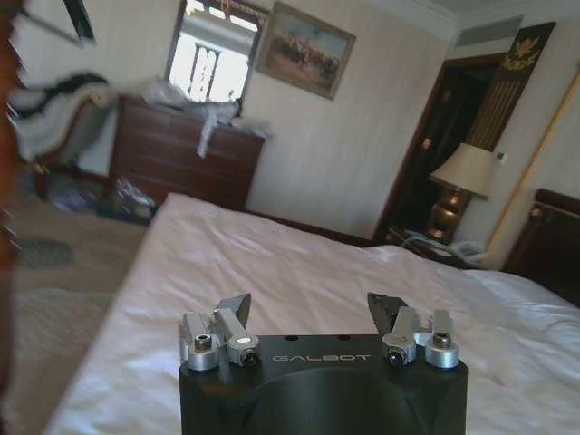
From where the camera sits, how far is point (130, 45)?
118.34 inches

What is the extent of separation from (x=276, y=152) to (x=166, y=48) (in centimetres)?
133.9

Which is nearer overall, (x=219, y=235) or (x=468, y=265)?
(x=219, y=235)

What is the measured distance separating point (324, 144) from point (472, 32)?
168.5 cm

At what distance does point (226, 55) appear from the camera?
3161 mm

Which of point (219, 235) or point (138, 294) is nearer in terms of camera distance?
point (138, 294)

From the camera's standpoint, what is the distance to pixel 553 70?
7.798 feet

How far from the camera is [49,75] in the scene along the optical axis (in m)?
2.965

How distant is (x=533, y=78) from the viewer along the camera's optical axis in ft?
8.234

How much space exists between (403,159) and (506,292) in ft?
7.576

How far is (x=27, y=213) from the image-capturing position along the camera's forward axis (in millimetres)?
2345

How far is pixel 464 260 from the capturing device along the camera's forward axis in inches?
91.59

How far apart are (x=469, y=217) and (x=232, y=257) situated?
221.1 centimetres

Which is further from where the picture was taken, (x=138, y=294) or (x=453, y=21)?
(x=453, y=21)

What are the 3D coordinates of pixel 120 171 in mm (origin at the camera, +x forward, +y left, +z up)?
(2890, 1397, 412)

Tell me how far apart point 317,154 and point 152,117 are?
1625 mm

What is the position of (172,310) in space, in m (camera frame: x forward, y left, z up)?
(0.838, 0.280, -0.207)

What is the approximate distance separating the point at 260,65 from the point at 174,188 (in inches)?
54.32

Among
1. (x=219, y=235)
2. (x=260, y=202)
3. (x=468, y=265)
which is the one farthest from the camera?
(x=260, y=202)

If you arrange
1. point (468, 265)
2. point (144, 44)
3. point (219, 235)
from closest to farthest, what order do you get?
point (219, 235) → point (468, 265) → point (144, 44)

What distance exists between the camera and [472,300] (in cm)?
148.5

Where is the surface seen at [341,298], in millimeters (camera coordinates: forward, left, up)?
(1210, -167, -258)

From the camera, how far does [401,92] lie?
3.627 m
